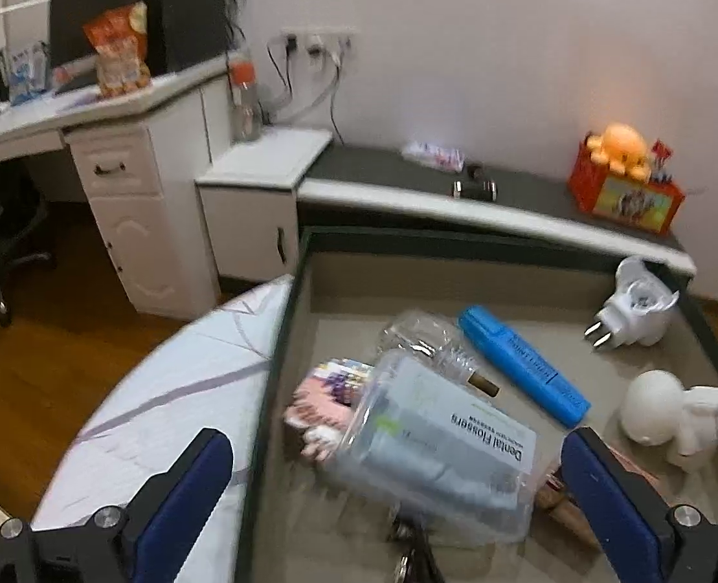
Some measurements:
1. the depth at the white striped cloth located at 170,409? Report lengths in metres.
Depth: 0.210m.
2. Does the white desk located at 130,162 lie beyond 2m of the camera?
no
3. Camera distance of the dark-rimmed tray located at 338,298? Report lengths in metres.
Somewhere near 0.274m.
4. Check the photo: how much farther is the point at 601,290 than the point at 275,451? Report lengths in metres.
It's 0.099m deeper.
5. Please tell me the depth of the point at 406,264 as seen from the camera. Report lengths in metres.
It's about 0.262m away.
6. Estimate the distance that separates the white striped cloth located at 170,409 and the point at 569,76. Report lengths in metres.
1.273m
7. what depth is the point at 569,76 at
Report lengths in metres.
Maybe 0.954m.
8. Estimate depth: the blue marker located at 523,363. Report lengths in metres.
Depth: 0.224m.
